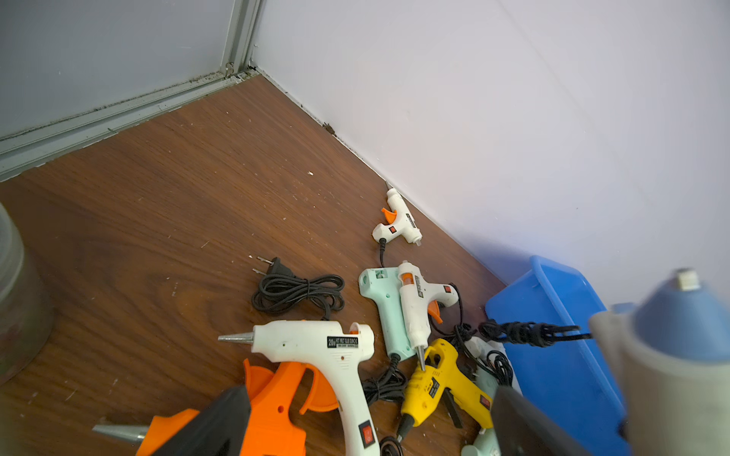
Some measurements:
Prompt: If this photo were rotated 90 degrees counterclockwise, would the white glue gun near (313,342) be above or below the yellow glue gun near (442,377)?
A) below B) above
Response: A

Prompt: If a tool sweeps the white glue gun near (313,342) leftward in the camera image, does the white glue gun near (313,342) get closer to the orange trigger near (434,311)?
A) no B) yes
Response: A

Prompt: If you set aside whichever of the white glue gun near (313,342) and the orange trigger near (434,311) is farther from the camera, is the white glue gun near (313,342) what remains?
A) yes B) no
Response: A

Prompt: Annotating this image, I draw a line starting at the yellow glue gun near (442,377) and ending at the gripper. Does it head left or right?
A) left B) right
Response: A

